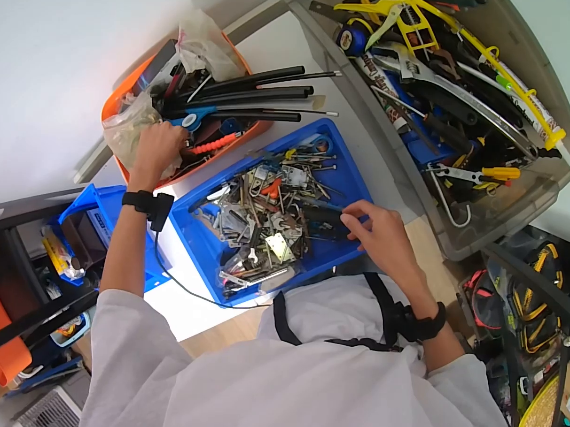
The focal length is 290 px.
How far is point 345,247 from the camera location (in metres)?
0.671

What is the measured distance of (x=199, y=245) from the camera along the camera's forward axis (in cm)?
71.8

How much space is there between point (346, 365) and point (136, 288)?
0.319 metres

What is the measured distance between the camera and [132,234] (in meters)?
0.395

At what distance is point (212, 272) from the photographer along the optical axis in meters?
0.704

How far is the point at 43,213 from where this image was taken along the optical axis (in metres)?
0.816

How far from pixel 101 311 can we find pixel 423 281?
45.9cm

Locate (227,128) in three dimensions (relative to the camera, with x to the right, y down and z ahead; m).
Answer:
(-0.108, -0.167, 0.538)

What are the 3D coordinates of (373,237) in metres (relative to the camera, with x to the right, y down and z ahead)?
(0.126, 0.032, 0.395)

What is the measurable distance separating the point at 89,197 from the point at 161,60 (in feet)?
1.274

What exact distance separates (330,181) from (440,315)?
390 mm

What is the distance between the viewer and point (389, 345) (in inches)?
16.16

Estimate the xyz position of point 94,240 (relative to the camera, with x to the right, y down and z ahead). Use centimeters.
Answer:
(-51.5, 6.4, 65.8)

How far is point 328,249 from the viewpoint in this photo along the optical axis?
68.6cm

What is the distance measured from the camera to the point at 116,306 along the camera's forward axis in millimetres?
334

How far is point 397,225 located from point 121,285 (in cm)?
40.6

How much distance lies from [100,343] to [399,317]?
43.0 centimetres

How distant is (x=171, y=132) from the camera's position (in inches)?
18.36
